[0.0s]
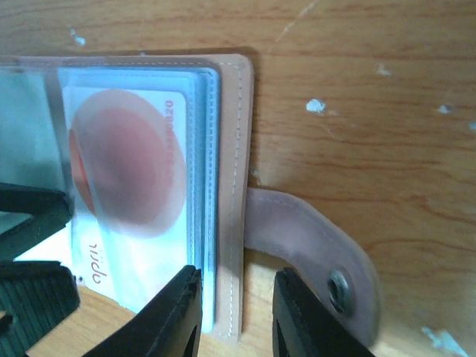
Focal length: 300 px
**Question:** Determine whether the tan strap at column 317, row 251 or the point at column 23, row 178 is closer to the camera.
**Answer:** tan strap at column 317, row 251

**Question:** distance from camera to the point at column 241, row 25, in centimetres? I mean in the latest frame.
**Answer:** 8.6

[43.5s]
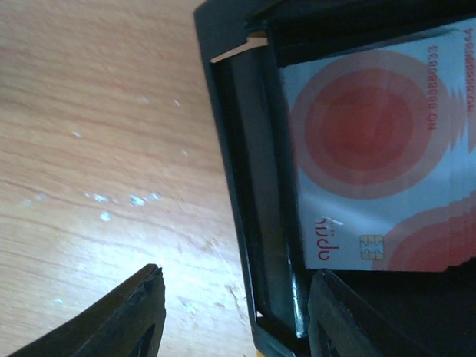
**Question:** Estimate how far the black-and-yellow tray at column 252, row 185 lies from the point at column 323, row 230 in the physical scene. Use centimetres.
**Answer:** 3.3

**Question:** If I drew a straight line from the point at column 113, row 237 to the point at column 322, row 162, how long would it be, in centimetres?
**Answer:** 10.0

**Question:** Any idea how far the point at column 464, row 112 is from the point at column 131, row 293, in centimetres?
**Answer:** 12.2

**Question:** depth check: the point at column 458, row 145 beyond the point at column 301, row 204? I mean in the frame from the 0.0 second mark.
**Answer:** no

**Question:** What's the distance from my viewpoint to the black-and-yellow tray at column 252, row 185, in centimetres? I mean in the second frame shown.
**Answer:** 10.5

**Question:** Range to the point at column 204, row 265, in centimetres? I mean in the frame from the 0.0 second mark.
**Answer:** 10.4

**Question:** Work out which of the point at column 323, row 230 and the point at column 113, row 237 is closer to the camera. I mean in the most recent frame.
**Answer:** point at column 323, row 230

